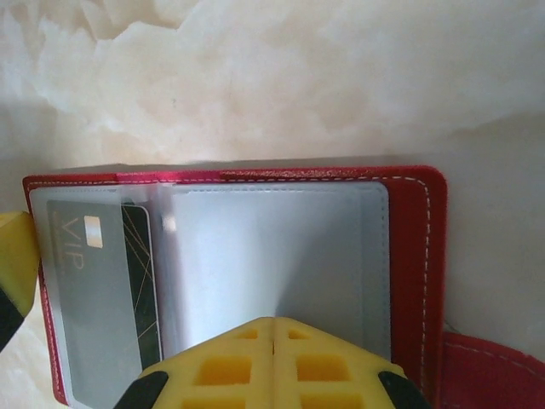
How far is the spot at pixel (274, 229) from me, looking through this camera?
9.2 centimetres

If I'm looking through this camera, how far away is the spot at pixel (398, 100)?
7.6 centimetres

Range to the spot at pixel (527, 334)?
7.4 centimetres

Say how far the spot at pixel (527, 334) is from the spot at pixel (274, 229).
6.3 centimetres

What's the distance to the spot at pixel (45, 279) from the camera position?
13.8 centimetres

